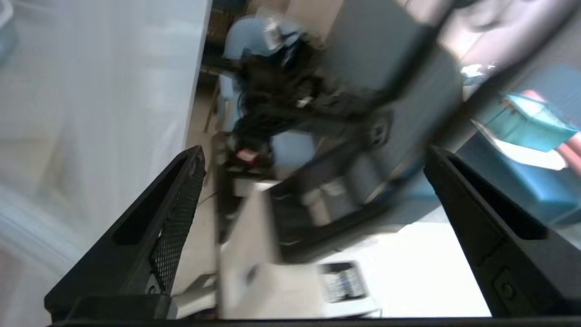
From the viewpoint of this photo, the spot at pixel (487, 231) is 84 millimetres away.
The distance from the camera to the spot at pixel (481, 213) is 87 millimetres.
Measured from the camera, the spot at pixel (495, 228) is 80 millimetres away.
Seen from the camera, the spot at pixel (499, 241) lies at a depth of 79 millimetres.
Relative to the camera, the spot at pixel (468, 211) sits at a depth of 93 millimetres.
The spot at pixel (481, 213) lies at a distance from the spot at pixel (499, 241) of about 10 millimetres.
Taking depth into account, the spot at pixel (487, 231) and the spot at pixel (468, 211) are 10 millimetres apart.
